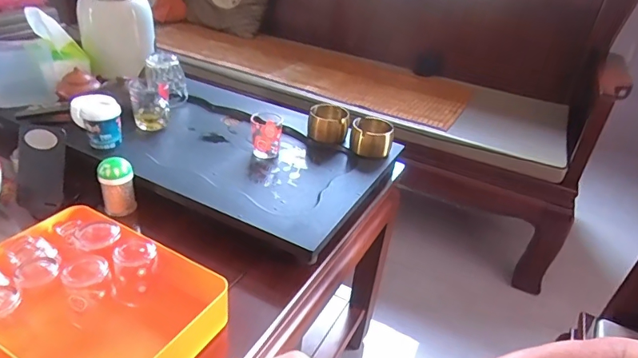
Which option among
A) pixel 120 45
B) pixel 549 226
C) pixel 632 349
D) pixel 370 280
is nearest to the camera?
pixel 632 349

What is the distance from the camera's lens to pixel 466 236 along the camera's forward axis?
5.394 ft

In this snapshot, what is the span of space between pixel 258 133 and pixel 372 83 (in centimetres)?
105.6

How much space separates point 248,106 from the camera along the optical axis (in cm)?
94.9

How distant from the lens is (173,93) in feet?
3.14

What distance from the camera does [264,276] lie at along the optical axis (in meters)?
0.68

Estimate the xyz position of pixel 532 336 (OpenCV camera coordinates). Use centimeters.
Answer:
(59.1, 43.7, 124.9)

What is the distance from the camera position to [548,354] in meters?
0.37

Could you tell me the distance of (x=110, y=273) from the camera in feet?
1.76

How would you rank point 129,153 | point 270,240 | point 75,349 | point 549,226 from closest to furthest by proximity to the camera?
point 75,349 → point 270,240 → point 129,153 → point 549,226

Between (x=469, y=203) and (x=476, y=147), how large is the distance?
190 mm

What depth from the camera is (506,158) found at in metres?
1.23

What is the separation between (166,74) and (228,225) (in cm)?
43.5

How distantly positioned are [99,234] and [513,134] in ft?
4.27

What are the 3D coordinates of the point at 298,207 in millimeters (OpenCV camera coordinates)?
(-31, 43, 688)

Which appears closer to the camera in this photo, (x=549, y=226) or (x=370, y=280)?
(x=370, y=280)

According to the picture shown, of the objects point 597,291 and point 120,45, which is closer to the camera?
point 120,45

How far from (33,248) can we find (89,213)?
84 millimetres

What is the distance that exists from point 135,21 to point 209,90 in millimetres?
211

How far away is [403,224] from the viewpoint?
1577 millimetres

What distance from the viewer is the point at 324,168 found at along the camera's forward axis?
2.621 feet

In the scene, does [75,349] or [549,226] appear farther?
[549,226]

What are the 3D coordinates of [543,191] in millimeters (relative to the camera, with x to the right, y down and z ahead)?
(611, 34, 1230)
